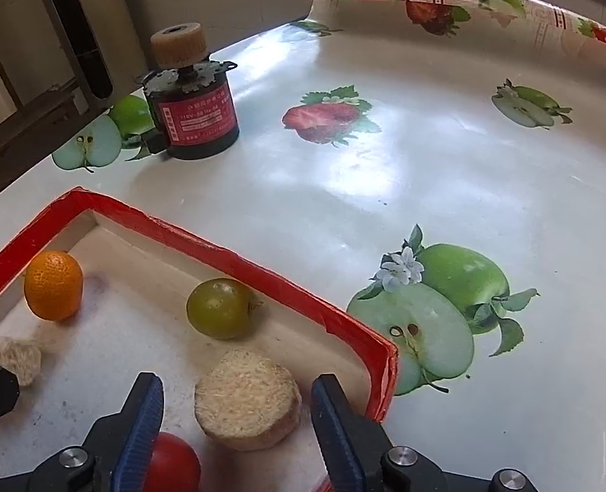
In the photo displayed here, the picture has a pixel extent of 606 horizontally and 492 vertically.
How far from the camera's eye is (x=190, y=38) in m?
0.204

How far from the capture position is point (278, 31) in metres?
0.399

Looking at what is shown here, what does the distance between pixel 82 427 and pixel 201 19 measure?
1.766 metres

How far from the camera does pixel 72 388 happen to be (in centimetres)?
14.6

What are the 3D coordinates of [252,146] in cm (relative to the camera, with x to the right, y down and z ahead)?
(-3.3, -7.0, 26.5)

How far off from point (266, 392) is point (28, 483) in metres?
0.079

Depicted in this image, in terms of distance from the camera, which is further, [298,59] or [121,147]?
[298,59]

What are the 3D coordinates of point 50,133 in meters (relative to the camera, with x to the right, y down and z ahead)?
(-0.773, -0.381, 1.004)

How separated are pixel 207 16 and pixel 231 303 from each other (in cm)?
169.9

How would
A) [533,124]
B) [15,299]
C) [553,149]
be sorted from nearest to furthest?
[15,299], [553,149], [533,124]

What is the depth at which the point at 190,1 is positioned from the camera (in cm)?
143.0

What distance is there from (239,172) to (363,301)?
0.400ft

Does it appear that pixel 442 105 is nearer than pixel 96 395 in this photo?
No

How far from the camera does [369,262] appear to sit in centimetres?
18.9

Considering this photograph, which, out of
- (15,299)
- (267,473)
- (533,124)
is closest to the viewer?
(267,473)

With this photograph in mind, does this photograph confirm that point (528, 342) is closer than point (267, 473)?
No

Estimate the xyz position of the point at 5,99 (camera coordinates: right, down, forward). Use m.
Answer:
(-1.393, -0.771, 1.390)

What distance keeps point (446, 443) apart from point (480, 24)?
0.419 m

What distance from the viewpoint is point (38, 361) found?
0.147 metres

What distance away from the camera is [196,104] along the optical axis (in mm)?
232

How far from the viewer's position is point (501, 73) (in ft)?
1.110

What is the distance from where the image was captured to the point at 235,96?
319mm

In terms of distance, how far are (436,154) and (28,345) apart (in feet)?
0.862
